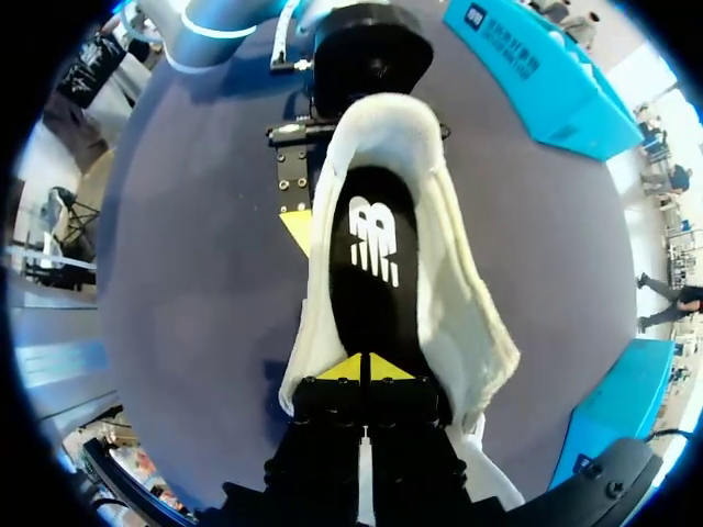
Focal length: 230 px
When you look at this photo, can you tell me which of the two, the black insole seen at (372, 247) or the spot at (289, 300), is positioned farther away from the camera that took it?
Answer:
The spot at (289, 300).
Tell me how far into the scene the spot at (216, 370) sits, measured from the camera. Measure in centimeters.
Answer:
16 cm.
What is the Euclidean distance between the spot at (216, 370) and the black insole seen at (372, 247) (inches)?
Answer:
7 in.
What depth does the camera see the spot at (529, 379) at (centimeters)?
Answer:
19 cm.
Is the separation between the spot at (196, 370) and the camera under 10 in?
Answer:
Yes.
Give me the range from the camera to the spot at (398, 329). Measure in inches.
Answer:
6 in.
